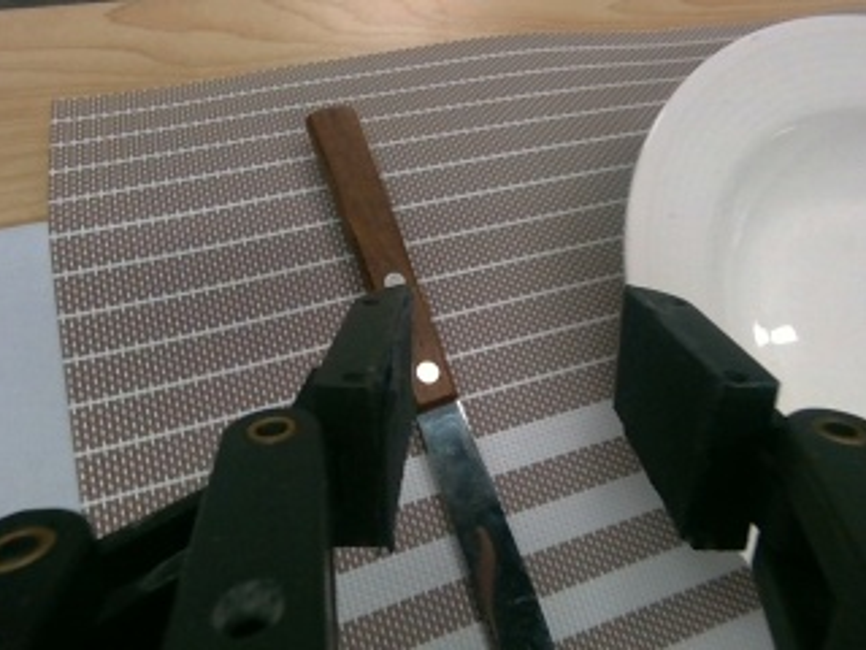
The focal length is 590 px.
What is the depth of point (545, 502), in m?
0.164
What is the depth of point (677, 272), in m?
0.161
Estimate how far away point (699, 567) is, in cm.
16.5
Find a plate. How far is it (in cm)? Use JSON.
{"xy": [859, 231], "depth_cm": 20.5}
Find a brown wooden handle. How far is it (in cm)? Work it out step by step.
Location: (372, 231)
Edges: (361, 264), (404, 248)
Apparent span = √((404 − 361)² + (264 − 248)²) = 46 px
Actual span ≈ 1.4 cm
Distance = focal length × actual span ÷ apparent span = 590 × 1.4 ÷ 46 = 18.0 cm
